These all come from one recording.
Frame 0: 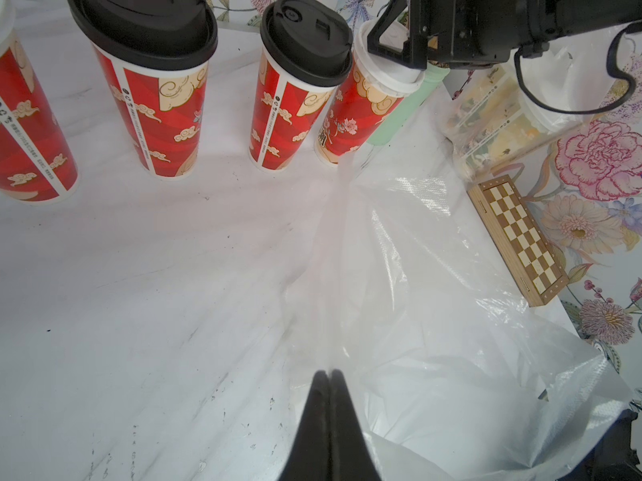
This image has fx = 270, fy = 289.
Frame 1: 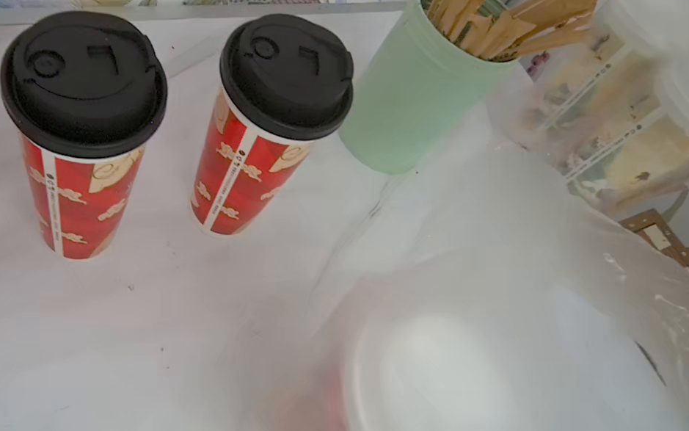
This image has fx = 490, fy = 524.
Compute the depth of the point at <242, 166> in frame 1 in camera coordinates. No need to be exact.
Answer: 33 centimetres.
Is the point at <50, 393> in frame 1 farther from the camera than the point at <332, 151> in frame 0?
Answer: Nope.
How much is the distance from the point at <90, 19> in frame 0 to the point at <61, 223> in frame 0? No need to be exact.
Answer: 19 centimetres.
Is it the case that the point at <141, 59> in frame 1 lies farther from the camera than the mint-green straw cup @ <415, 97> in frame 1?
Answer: Nope.
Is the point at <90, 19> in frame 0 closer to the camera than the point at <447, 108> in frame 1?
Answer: Yep.
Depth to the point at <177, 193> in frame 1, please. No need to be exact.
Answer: 42 centimetres.
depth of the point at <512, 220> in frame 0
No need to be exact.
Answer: 53 centimetres.
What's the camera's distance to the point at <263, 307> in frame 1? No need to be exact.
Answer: 42 centimetres.
